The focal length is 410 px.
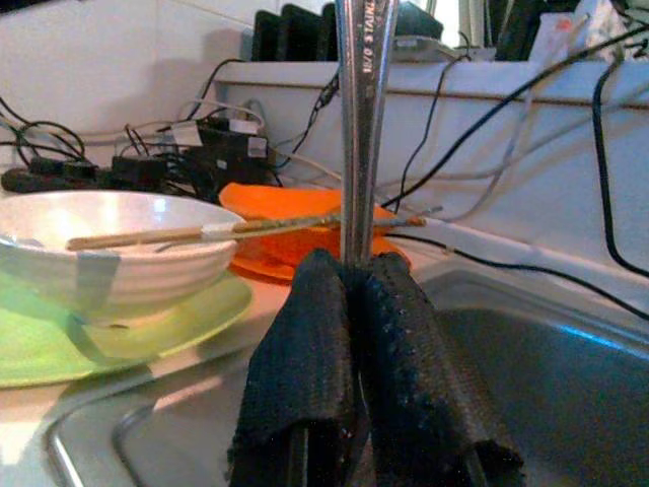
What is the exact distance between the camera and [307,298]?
7.5 centimetres

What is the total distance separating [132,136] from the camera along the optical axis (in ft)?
2.562

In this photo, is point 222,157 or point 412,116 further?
point 222,157

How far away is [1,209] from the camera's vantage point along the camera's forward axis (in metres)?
0.274

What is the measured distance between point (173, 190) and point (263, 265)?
0.255 m

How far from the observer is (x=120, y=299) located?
0.726 ft

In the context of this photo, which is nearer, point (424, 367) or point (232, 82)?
point (424, 367)

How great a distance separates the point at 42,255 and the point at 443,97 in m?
0.467

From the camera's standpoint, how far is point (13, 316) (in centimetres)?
25.0

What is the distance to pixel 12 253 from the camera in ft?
0.642

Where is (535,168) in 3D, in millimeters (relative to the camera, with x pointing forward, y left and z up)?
(447, -236, 77)

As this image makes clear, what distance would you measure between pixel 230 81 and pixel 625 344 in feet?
2.557

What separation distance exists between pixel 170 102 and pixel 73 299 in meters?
0.698

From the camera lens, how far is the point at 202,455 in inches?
7.07

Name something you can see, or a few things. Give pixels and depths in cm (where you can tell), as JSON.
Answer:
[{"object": "metal utensil", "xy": [360, 122], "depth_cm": 8.9}, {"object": "orange plate", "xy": [279, 238]}, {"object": "green plate", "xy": [133, 341], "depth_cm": 23.6}, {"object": "white bowl", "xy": [115, 254]}]

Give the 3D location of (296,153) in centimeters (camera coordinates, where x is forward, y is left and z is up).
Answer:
(72.4, 4.6, 15.1)

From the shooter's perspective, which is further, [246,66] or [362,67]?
[246,66]

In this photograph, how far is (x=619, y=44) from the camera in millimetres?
394
